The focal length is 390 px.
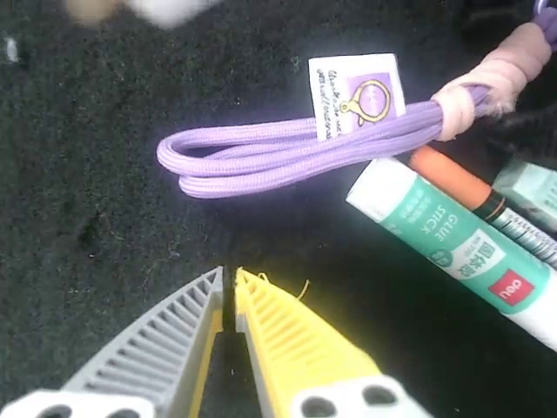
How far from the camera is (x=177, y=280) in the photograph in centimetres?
14.7

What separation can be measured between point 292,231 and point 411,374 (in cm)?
6.6

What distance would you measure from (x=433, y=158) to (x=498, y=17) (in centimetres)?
6.1

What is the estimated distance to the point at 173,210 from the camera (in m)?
0.15

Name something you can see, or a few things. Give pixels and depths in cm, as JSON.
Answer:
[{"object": "white tag", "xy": [358, 91], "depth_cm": 13.8}]

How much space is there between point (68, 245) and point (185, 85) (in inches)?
2.92

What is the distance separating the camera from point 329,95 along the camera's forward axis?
0.14m

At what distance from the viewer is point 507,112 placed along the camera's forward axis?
136 millimetres

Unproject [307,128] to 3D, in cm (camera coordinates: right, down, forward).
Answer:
(1.3, -2.6, 13.7)

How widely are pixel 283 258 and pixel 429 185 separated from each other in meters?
0.06

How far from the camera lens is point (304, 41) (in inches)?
5.83

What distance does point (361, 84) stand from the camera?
0.14m

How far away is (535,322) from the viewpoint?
12.3cm

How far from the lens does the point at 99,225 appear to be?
15.0 cm

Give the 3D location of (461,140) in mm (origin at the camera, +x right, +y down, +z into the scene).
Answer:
(71, -23, 146)
